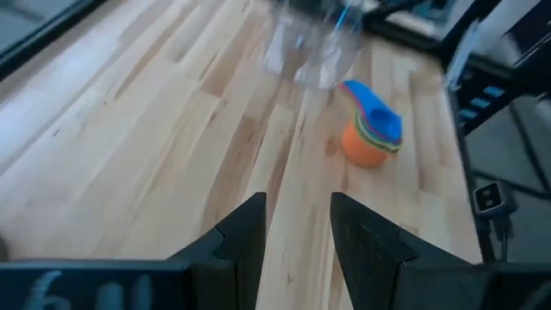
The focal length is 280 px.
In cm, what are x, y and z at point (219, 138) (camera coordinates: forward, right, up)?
(41.5, -8.5, 2.8)

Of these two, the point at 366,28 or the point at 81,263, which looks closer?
the point at 81,263

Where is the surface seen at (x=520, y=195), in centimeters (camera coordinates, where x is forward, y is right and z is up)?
(183.6, 161.9, -25.1)

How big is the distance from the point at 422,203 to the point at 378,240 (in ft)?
1.399

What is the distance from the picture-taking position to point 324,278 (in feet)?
1.108

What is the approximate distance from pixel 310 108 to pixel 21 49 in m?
0.444

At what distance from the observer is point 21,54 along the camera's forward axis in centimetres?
40.0

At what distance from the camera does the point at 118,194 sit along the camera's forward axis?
0.334 metres

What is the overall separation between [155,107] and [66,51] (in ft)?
0.577

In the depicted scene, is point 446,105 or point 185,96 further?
point 446,105

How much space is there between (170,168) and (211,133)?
0.080 m

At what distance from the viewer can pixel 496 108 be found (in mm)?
771

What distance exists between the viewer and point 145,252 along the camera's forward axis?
30.7cm

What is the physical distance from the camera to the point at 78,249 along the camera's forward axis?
293 millimetres

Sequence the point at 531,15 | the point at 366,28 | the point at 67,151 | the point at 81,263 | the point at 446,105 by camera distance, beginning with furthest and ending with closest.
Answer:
the point at 531,15 > the point at 366,28 > the point at 446,105 > the point at 67,151 > the point at 81,263

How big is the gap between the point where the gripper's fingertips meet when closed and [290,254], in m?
0.256

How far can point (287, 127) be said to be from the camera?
46.0cm

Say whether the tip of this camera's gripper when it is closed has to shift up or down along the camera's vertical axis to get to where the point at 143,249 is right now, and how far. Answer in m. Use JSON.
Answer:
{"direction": "down", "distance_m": 0.083}

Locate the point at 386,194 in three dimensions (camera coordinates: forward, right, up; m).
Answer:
(0.432, 0.171, -0.057)

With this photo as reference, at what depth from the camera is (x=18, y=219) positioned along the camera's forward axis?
11.58 inches

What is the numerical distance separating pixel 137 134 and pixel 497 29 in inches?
153.43

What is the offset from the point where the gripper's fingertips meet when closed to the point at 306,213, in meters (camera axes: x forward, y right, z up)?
(0.272, 0.030, -0.057)

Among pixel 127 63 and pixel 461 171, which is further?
pixel 461 171

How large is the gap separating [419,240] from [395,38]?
2.484ft

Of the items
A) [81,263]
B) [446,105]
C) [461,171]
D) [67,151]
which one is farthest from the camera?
[446,105]

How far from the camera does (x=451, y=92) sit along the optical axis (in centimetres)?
64.3

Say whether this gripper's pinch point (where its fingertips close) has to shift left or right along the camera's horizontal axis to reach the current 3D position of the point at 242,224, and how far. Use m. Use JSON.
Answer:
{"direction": "left", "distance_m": 0.020}
